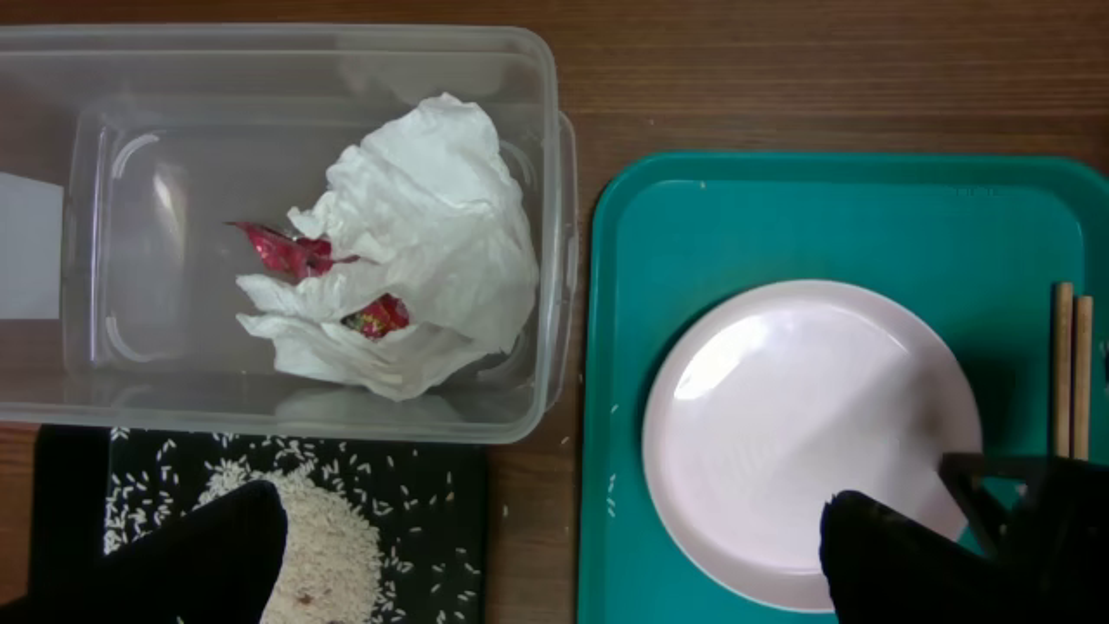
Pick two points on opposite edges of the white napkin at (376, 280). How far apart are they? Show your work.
True span ≈ 15.9 cm
Edge pixels: (274, 343), (520, 192)
Apparent span = sqrt((520 - 274)^2 + (343 - 192)^2) = 289 px
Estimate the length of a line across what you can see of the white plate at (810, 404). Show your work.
True span ≈ 19.1 cm
Edge pixels: (664, 521), (953, 355)
Apparent span = sqrt((953 - 664)^2 + (521 - 355)^2) = 333 px
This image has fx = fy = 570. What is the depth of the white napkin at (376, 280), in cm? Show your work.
Depth = focal length * true span / apparent span = 570 * 15.9 / 289 = 31.4 cm
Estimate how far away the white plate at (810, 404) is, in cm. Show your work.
Depth = focal length * true span / apparent span = 570 * 19.1 / 333 = 32.7 cm
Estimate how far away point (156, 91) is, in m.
0.325
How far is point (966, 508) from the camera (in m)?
0.292
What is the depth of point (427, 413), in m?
0.296
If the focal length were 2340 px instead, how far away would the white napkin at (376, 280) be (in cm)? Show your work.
Depth = focal length * true span / apparent span = 2340 * 15.9 / 289 = 128.7 cm
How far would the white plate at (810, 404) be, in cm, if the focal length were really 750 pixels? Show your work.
Depth = focal length * true span / apparent span = 750 * 19.1 / 333 = 43.0 cm
